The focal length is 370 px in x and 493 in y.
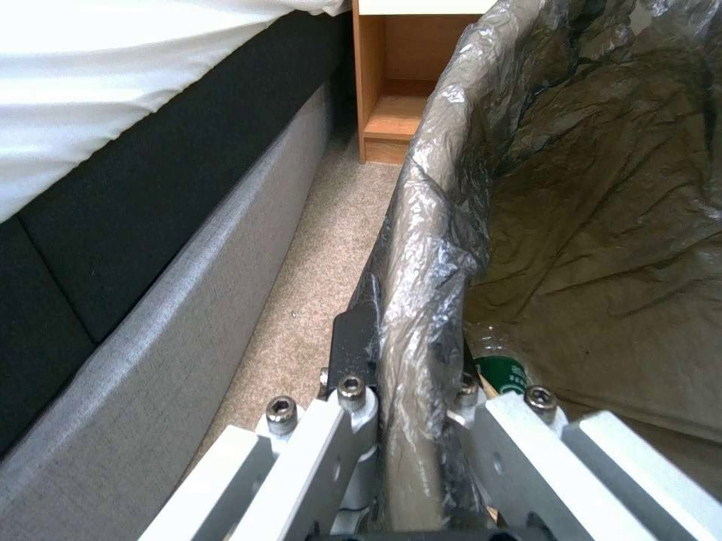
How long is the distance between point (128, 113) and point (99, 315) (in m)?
0.155

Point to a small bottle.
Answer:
(503, 373)

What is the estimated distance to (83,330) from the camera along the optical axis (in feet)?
1.168

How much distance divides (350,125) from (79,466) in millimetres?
871

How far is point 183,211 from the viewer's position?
452mm

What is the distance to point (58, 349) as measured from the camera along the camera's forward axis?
0.336 meters

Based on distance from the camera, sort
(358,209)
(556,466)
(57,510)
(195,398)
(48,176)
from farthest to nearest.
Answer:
(358,209) → (195,398) → (57,510) → (48,176) → (556,466)

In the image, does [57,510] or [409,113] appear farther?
[409,113]

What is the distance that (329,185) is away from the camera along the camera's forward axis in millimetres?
884

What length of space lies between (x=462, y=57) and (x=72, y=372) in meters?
0.404

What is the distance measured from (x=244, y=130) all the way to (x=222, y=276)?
0.536ft

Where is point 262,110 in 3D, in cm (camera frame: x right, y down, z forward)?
(-15.2, -19.1, 57.4)

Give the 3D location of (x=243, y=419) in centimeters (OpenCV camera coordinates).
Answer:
(-16.7, 15.8, 52.8)

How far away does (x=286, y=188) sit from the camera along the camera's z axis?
694 mm

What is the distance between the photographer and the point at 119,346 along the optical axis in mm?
383

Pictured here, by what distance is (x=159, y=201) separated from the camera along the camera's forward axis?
0.411 metres

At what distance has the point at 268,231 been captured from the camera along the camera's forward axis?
0.636 meters

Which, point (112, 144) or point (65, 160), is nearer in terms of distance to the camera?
point (65, 160)
